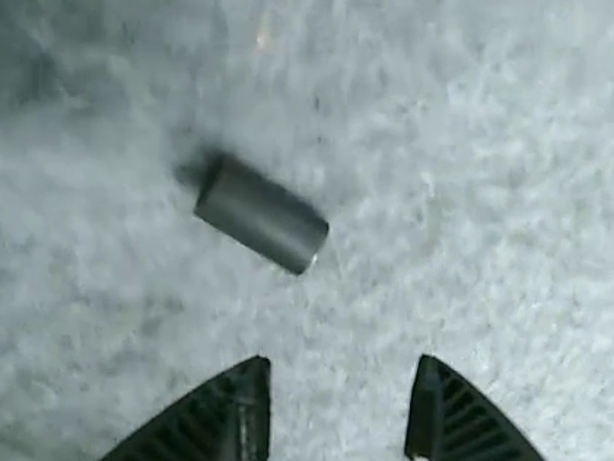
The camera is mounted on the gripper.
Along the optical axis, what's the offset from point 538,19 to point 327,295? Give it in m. 0.041 metres
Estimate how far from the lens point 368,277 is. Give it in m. 0.196 metres
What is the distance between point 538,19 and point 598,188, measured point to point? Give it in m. 0.049 metres
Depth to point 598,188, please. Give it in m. 0.178 metres
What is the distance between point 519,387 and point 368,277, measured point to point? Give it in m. 0.065 metres
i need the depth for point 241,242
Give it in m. 0.180 metres
